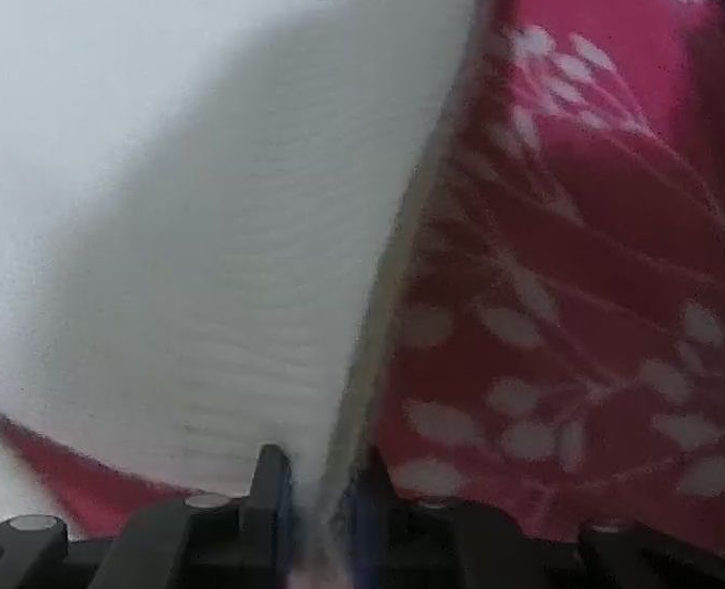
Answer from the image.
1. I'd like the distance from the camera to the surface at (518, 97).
27.5 centimetres
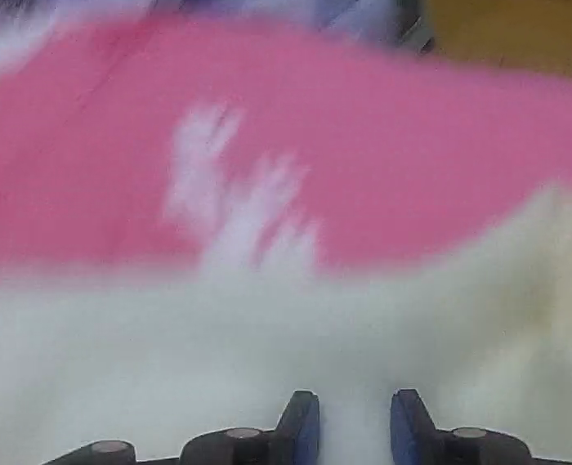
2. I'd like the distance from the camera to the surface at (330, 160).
19.7 centimetres
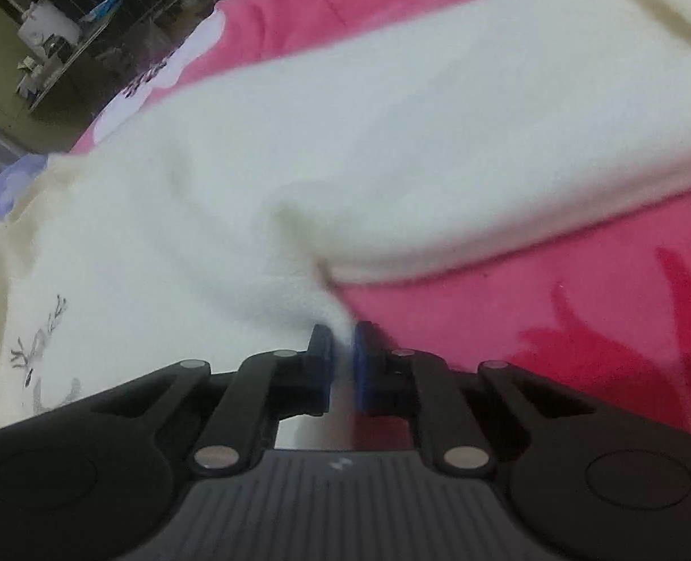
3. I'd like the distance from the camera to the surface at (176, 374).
8.2 centimetres
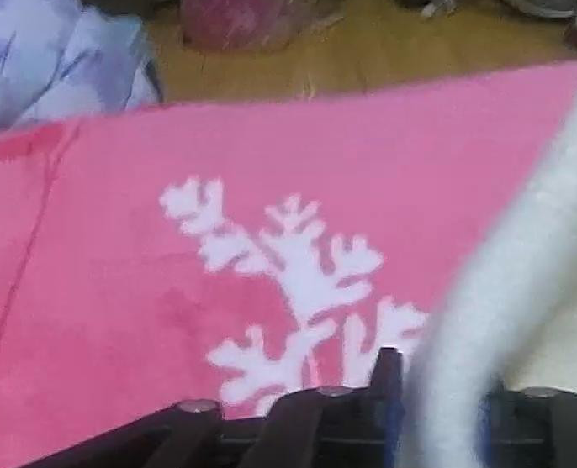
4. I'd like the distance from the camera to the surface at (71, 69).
62.5 centimetres
